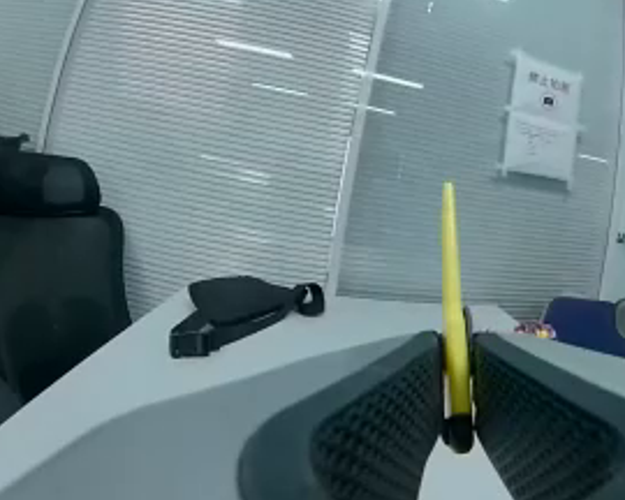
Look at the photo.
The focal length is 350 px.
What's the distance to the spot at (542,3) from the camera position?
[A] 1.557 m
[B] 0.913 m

B

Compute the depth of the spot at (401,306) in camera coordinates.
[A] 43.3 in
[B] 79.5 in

A

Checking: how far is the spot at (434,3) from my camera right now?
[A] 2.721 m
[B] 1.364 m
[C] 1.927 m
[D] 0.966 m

D

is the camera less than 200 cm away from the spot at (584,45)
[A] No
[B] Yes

B

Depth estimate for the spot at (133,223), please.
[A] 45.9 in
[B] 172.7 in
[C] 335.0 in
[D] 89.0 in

A

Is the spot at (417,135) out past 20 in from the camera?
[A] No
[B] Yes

B

